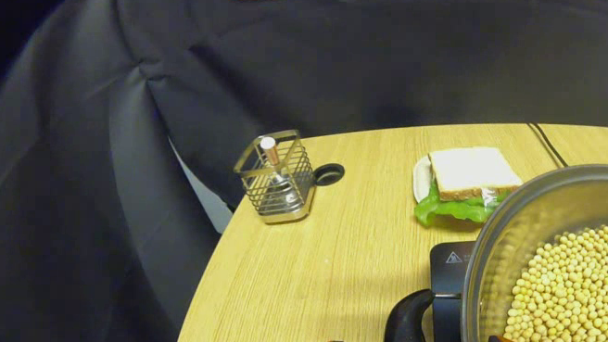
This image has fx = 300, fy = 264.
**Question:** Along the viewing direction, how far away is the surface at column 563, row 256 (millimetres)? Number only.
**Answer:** 143

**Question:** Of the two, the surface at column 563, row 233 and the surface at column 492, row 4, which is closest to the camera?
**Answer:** surface at column 563, row 233

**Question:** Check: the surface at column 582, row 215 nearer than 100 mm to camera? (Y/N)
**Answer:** N.

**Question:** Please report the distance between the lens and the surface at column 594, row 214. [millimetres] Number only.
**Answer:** 144

